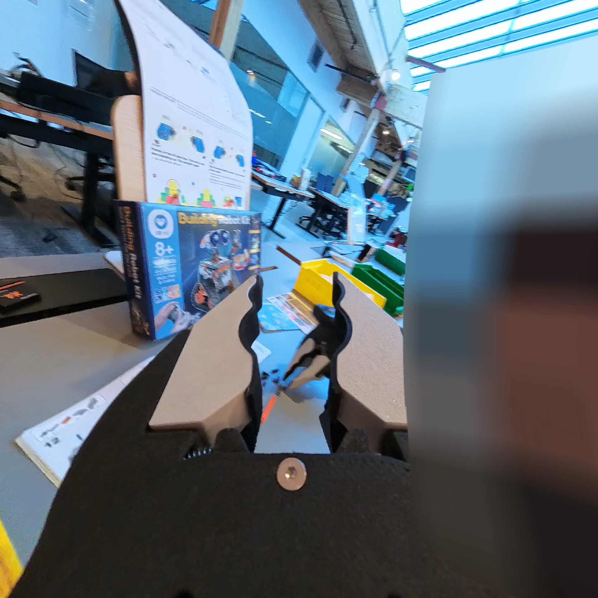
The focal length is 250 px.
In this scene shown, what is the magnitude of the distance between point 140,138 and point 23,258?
32.3cm

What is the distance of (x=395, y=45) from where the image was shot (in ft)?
16.22

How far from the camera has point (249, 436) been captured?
0.37 m

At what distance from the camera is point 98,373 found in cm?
36.5

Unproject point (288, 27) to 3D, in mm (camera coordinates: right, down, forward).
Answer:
(-179, -4786, 4429)

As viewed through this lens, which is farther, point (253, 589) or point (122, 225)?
point (122, 225)

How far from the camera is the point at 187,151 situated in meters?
0.49

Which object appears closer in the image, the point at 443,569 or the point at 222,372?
the point at 443,569

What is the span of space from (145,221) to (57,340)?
0.733ft

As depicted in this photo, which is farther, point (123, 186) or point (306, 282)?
point (306, 282)

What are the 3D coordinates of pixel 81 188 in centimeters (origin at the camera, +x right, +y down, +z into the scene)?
(-196.2, -99.7, 226.0)

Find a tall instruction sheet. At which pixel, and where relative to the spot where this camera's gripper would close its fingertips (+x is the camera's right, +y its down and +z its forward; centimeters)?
(194, 113), offset (-19.9, -33.9, 32.5)

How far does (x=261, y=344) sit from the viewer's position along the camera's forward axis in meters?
0.58

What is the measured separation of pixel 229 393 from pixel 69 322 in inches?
19.30

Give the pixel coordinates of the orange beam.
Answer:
(268, 409)

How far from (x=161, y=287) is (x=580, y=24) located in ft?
23.75

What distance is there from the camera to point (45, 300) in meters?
0.42

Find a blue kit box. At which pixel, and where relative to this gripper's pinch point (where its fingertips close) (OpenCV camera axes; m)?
(194, 268), offset (-0.195, -0.042, 0.316)

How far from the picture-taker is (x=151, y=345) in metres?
0.44

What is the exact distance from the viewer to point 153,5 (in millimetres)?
438
